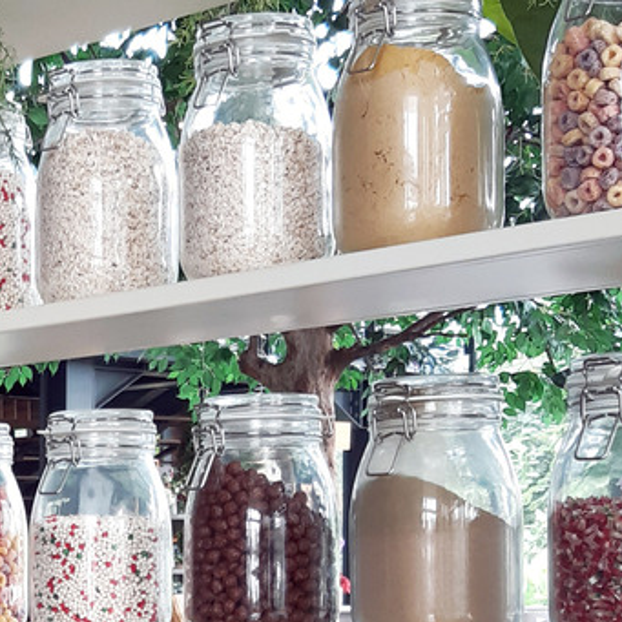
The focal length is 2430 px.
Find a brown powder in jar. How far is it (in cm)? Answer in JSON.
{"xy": [413, 152], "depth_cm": 182.8}
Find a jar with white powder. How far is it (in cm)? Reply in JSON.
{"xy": [254, 148], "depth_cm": 195.7}
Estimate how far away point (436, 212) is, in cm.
182.5
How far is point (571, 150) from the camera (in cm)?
174.5
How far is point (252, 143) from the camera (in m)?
1.96
